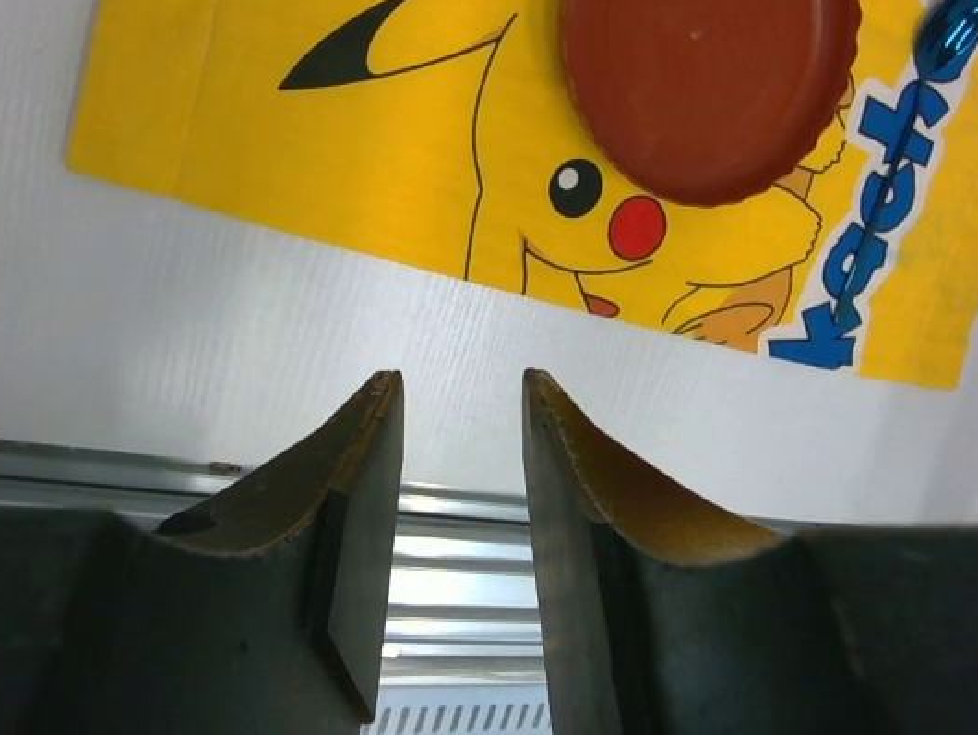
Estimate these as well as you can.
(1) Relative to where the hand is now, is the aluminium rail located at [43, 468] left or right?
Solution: left
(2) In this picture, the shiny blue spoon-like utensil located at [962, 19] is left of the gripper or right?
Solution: right
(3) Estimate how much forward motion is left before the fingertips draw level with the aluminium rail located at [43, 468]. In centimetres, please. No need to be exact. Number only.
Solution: 6
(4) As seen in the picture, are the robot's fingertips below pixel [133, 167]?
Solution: yes
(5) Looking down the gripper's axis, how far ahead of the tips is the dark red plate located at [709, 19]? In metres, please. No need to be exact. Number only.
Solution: 0.26
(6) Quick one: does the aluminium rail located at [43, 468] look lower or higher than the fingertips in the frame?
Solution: lower
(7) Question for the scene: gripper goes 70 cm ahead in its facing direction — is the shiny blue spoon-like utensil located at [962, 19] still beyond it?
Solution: no
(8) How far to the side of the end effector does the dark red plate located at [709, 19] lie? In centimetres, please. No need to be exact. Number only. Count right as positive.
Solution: 12
